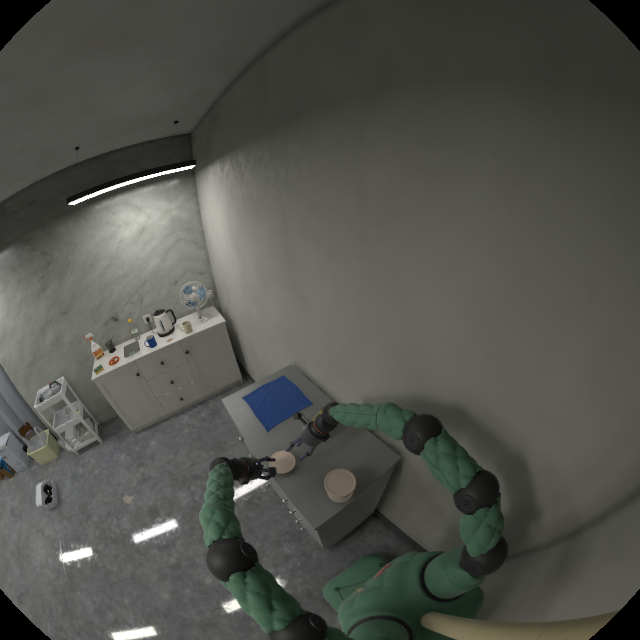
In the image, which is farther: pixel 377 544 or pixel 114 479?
pixel 114 479

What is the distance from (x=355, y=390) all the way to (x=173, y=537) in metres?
1.81

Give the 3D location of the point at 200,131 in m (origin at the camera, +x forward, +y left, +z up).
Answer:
(1.404, 0.921, 1.453)

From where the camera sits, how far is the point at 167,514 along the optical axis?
4.234ft

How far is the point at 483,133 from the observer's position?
1.008 feet

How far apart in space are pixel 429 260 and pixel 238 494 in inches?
78.03

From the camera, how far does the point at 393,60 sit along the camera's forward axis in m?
0.34

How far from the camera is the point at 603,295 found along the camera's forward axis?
0.768 feet

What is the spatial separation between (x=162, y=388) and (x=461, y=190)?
2.55 m

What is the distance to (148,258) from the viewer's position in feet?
6.13

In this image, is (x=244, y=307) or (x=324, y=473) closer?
(x=324, y=473)

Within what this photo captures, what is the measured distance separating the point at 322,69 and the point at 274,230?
0.70 metres

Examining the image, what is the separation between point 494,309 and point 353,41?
770 millimetres

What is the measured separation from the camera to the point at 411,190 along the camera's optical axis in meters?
0.49

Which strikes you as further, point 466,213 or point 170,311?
point 170,311

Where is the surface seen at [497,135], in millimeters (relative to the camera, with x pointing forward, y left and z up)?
(288, -323, 336)

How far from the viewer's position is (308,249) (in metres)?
0.90

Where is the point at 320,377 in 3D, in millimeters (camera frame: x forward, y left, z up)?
(1222, -2, -284)

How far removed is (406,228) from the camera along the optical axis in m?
0.55

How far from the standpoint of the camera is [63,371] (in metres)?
1.54

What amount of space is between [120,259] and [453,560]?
2.72 m

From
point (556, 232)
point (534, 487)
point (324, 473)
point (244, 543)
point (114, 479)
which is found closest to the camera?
point (556, 232)

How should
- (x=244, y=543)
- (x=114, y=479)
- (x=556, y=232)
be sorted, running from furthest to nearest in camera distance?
1. (x=114, y=479)
2. (x=244, y=543)
3. (x=556, y=232)
